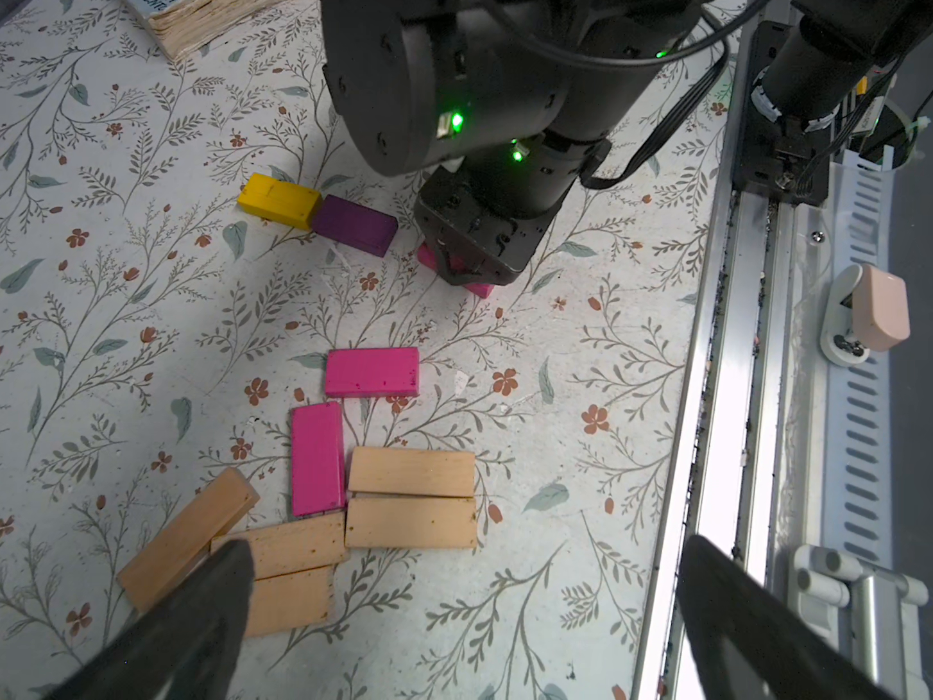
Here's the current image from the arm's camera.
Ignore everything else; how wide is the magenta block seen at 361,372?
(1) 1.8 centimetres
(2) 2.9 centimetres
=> 2
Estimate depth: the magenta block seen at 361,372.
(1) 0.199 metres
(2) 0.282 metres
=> 2
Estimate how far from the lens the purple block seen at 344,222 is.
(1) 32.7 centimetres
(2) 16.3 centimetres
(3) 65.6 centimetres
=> 1
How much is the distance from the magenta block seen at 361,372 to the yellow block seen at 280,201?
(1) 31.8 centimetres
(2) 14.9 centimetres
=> 2
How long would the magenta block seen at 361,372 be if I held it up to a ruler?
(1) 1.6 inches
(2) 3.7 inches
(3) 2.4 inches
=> 3
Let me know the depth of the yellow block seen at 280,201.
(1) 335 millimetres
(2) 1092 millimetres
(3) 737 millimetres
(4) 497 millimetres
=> 1
